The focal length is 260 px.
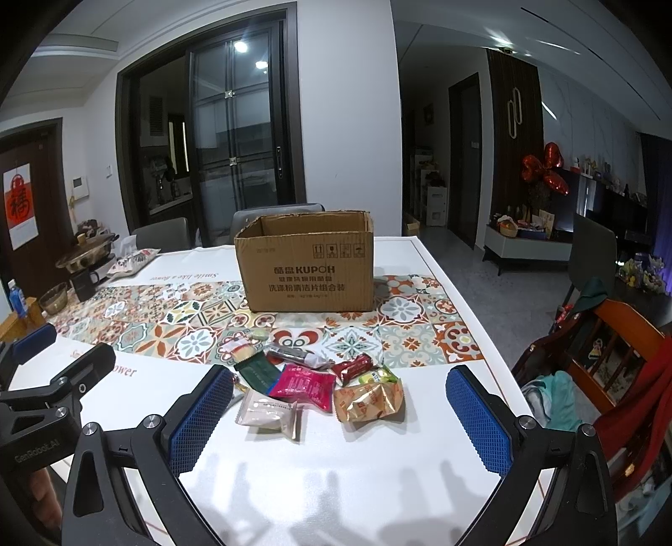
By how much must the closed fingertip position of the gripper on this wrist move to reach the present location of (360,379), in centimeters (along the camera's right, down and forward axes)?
(2.6, 8.1, 19.3)

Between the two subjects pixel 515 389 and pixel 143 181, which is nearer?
pixel 515 389

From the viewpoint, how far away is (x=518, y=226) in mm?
1943

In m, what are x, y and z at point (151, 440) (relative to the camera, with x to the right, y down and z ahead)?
(-0.057, 0.046, 0.052)

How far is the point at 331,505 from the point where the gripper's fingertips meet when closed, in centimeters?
17.6

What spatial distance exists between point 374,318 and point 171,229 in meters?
1.011

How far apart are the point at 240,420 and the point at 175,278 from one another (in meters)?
0.582

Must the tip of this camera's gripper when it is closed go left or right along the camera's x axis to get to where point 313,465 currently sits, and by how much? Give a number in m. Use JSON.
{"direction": "left", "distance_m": 0.028}

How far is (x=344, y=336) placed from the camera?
40.7 centimetres

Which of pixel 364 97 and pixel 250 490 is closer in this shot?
pixel 250 490

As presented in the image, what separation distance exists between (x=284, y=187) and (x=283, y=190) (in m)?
0.016

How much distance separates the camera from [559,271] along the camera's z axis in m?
2.125

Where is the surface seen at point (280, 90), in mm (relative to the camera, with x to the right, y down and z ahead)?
(-375, -1255, 1244)

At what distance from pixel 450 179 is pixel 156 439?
3.802 m

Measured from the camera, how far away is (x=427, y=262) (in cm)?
64.7

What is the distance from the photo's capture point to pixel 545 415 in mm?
338

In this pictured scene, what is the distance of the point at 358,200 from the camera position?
1.523m

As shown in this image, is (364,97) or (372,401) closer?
(372,401)

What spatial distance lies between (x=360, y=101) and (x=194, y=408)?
1623mm

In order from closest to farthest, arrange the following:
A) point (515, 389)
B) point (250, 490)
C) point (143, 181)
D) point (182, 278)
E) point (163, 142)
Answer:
point (250, 490) < point (515, 389) < point (182, 278) < point (143, 181) < point (163, 142)

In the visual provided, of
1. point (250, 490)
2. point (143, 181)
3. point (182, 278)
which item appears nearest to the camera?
point (250, 490)

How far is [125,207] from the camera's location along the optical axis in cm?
150.2

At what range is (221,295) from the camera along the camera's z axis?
1.788 feet

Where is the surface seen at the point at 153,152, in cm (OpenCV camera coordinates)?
(-215.2, -158.4, 209.6)

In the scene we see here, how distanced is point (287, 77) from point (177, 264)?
1275 millimetres

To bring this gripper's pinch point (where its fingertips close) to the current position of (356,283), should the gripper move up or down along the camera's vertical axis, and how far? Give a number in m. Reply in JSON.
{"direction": "up", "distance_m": 0.046}

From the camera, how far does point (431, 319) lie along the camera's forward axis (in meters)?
0.433
